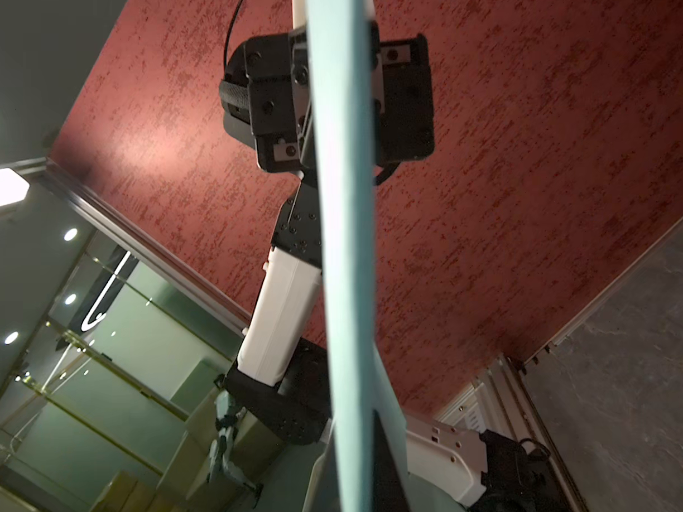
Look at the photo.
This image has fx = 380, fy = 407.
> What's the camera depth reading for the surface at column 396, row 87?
Approximately 197 mm.
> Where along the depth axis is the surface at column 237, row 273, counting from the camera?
Approximately 774 mm.
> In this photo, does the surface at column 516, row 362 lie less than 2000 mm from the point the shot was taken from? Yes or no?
Yes.
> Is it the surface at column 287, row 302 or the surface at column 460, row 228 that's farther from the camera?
The surface at column 460, row 228.
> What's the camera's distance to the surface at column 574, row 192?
Approximately 655 mm.
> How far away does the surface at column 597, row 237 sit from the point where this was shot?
Approximately 680 mm.
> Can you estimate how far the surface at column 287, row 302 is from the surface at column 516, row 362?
Approximately 604 mm.
